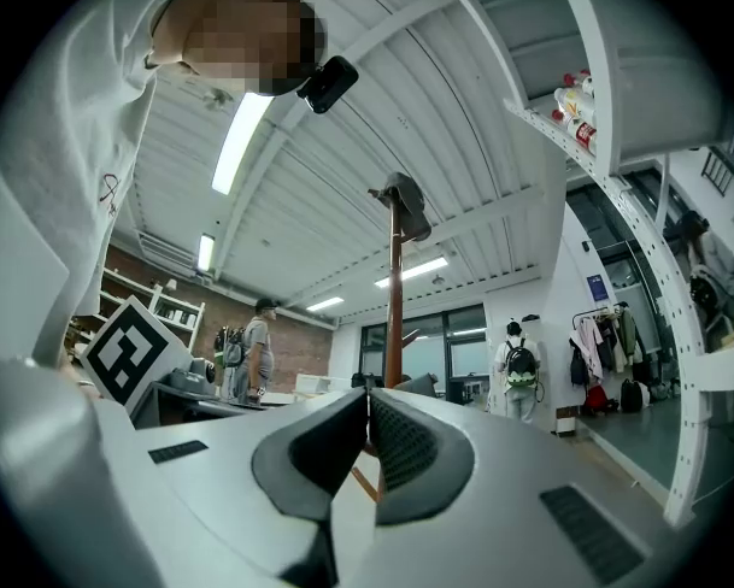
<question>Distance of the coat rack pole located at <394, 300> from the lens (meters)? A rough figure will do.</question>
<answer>0.38 meters.</answer>
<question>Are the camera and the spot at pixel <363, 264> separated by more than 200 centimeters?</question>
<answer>Yes.</answer>
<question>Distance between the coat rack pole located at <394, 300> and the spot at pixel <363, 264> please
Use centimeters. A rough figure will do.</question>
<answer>262 centimeters.</answer>
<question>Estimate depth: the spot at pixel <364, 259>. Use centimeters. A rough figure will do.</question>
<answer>295 centimeters.</answer>
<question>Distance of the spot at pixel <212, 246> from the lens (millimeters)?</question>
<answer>2189 millimeters.</answer>
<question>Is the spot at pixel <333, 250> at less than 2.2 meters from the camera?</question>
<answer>No.</answer>
